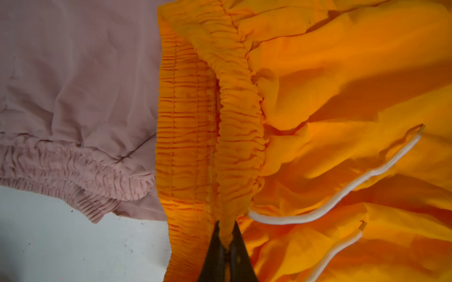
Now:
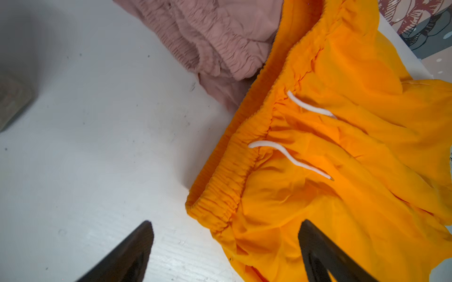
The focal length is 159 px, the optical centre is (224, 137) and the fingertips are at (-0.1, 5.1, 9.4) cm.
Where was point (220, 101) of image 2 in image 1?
[146, 217]
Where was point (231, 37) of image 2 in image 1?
[104, 173]
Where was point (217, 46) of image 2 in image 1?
[97, 191]
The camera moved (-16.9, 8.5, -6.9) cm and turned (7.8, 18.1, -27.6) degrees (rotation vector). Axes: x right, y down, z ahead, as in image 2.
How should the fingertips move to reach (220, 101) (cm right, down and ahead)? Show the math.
Match in image 1: (146, 217)
Lens distortion: small
Without the rotation = (146, 217) rotated by (-7.8, -18.1, 27.6) degrees = (9, 196)
Parallax in x = 9 − 220 = -211 px
Pixels from centre = 9 − 224 = -215 px
Depth = (focal length × move right − pixels from centre × move ahead) ÷ parallax = (159 × (-16.9) − (-215) × (-6.9)) ÷ (-211) = (-2687.1 − 1483.5) ÷ (-211) = -4170.6 ÷ (-211) = 19.8 cm
Right of the camera ≈ -0.5 cm
Down from the camera ≈ -4.2 cm
Offset = (right, down, depth) − fingertips = (-0.5, -4.2, 19.8) − (-0.1, 5.1, 9.4) = (-0.4, -9.3, 10.4) cm
Would the fingertips close on that exact spot? no
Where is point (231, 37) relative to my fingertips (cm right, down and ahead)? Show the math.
Match in image 1: (104, 173)
Lens distortion: small
Without the rotation = (104, 173) rotated by (-7.8, -18.1, 27.6) degrees = (-18, 113)
Parallax in x = -18 − 231 = -249 px
Pixels from centre = -18 − 224 = -242 px
Depth = (focal length × move right − pixels from centre × move ahead) ÷ parallax = (159 × (-16.9) − (-242) × (-6.9)) ÷ (-249) = (-2687.1 − 1669.8) ÷ (-249) = -4356.9 ÷ (-249) = 17.5 cm
Right of the camera ≈ 0.8 cm
Down from the camera ≈ -10.3 cm
Offset = (right, down, depth) − fingertips = (0.8, -10.3, 17.5) − (-0.1, 5.1, 9.4) = (0.9, -15.4, 8.1) cm
Would the fingertips close on that exact spot? no
